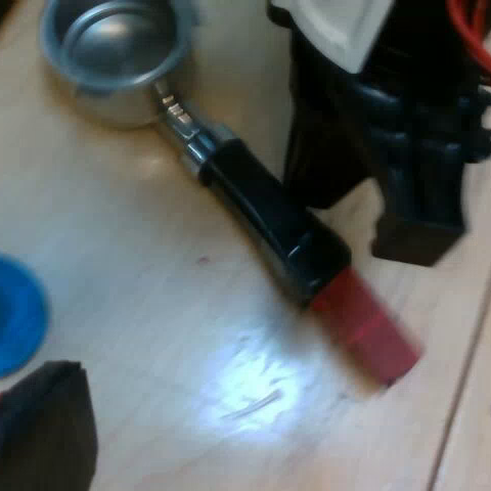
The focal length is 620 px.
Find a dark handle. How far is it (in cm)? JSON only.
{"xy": [312, 255], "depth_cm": 24.5}
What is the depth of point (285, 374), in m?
0.26
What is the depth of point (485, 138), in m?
0.18
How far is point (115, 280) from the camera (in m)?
0.26
